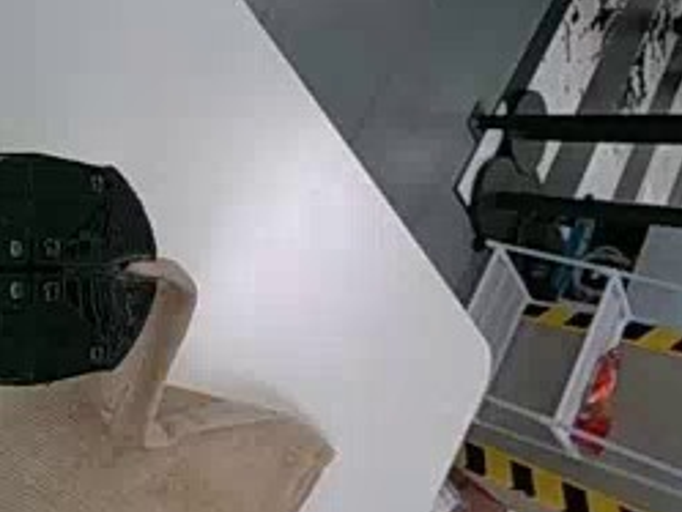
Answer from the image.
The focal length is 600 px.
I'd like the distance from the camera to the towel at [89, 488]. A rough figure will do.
29 centimetres
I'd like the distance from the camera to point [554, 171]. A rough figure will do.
257 centimetres
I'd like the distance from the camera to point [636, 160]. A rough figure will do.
333 centimetres
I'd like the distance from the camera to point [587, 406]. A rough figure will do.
180 centimetres
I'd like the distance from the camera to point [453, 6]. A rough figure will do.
186 centimetres
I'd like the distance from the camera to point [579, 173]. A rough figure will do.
276 centimetres
